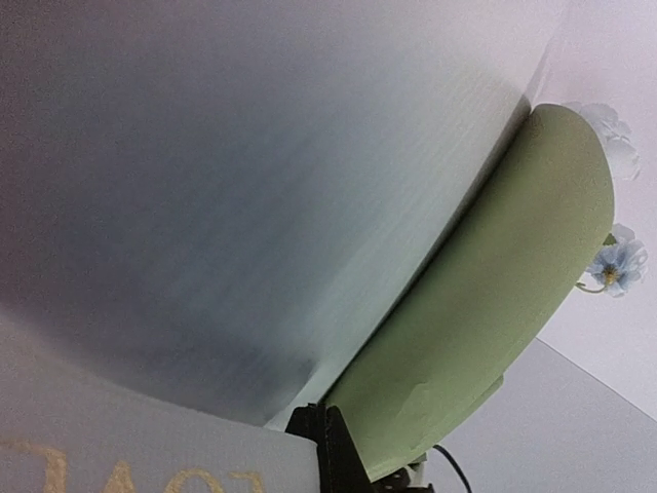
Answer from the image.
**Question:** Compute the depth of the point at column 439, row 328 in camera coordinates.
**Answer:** 0.159 m

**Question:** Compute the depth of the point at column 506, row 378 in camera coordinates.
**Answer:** 0.718 m

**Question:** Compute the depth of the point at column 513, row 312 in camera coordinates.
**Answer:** 0.150 m

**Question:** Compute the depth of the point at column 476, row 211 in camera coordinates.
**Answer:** 0.180 m

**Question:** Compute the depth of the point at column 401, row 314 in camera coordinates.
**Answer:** 0.174 m

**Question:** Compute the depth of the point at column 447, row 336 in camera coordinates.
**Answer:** 0.156 m

